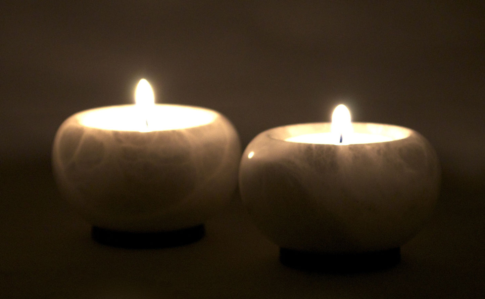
Okay, the candle holder base at pixel 340,260 versus the white wax at pixel 146,117: which one's closer to the camera?
[A] the candle holder base [B] the white wax
[A]

Estimate the true distance between the white wax at pixel 146,117 and the candle holder base at pixel 340,260.
[A] 3.9 in [B] 5.6 in
[B]

Find the real distance, not the image one, between the point at 172,113 and the candle at pixel 339,185.
[A] 5.6 in [B] 2.9 in [C] 1.5 in
[A]

